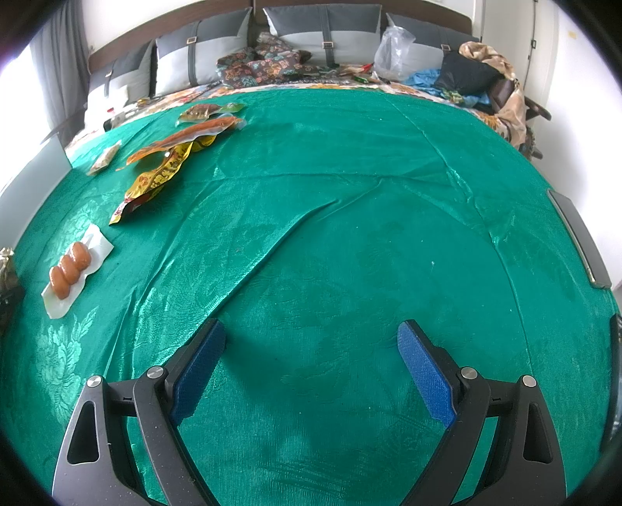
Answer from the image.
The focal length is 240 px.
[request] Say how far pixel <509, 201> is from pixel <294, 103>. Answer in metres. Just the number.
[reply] 0.322
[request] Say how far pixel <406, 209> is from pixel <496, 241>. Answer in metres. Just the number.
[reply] 0.079
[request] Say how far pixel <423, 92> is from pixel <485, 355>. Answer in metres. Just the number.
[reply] 1.013
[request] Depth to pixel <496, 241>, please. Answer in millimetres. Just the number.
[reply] 143
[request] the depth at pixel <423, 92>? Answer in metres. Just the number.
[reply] 0.711
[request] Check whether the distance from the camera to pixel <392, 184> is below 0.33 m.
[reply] Yep
